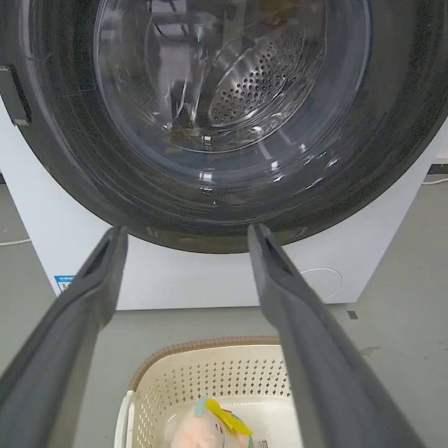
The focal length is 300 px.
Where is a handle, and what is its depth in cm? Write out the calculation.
Position in the image: (11, 94)
Opposite edges: (2, 66), (23, 125)
Apparent span = √((23 − 2)² + (125 − 66)²) = 63 px
Physical span ≈ 6.0 cm
Distance from the camera = focal length × physical span / apparent span = 300 × 6.0 / 63 = 28.6 cm
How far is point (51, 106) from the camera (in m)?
0.33
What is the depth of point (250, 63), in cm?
37.8
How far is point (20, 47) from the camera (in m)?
0.29
